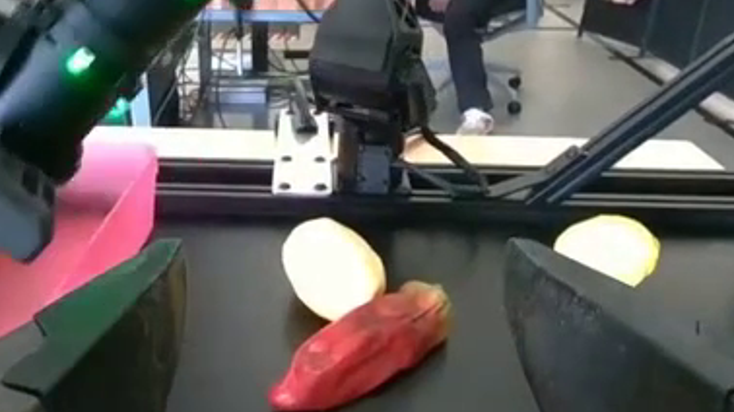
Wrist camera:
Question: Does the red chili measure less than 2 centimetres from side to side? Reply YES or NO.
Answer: NO

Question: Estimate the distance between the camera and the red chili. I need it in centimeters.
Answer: Approx. 34.2 centimetres

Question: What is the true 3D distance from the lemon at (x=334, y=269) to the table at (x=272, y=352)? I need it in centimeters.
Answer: Approx. 6.3 centimetres

